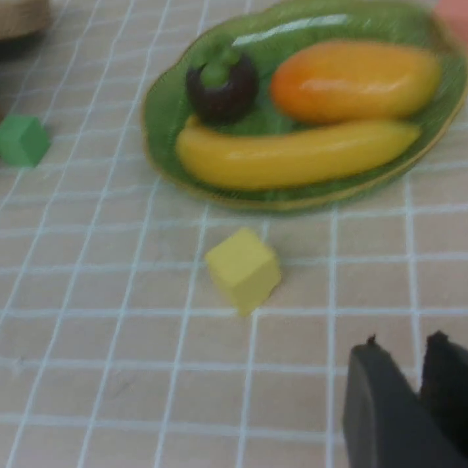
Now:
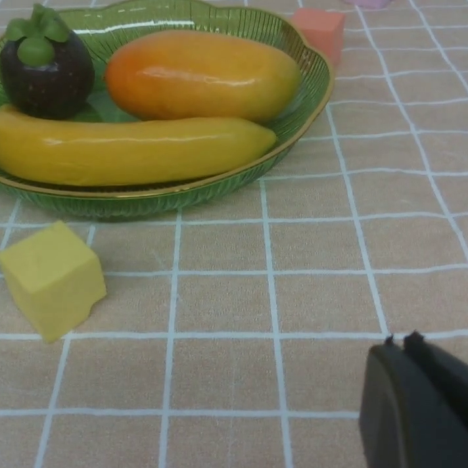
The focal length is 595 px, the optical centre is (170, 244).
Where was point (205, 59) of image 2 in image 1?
[352, 74]
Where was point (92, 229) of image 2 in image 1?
[265, 223]
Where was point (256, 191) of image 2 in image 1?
[401, 183]
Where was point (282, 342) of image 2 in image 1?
[421, 316]
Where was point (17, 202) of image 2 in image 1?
[207, 202]
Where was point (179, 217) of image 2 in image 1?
[335, 210]
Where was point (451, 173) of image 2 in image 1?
out of view
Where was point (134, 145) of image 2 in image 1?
[296, 158]
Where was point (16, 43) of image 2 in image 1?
[198, 70]
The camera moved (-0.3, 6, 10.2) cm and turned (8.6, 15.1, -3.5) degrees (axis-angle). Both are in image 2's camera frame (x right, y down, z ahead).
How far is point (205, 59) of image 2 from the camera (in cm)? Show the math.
In image 1: (352, 74)
Lens distortion: small
Corrected for the turn = (352, 74) rotated by (-8.6, -15.1, 3.5) degrees = (193, 179)
Disparity in y = 179 - 59 = 120 px
Pixels from centre = 179 - 244 = -65 px
Depth = (focal length * move down - pixels from centre * move ahead) / disparity = (595 * 6 - (-65) * 10.2) / 120 = (3570 - (-663)) / 120 = 4233 / 120 = 35.3 cm
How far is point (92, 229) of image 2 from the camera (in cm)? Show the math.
In image 1: (265, 223)
Lens distortion: small
Corrected for the turn = (265, 223) rotated by (-8.6, -15.1, 3.5) degrees = (105, 314)
Disparity in y = 314 - 229 = 85 px
Pixels from centre = 314 - 244 = 70 px
Depth = (focal length * move down - pixels from centre * move ahead) / disparity = (595 * 6 - 70 * 10.2) / 85 = (3570 - 714) / 85 = 2856 / 85 = 33.6 cm
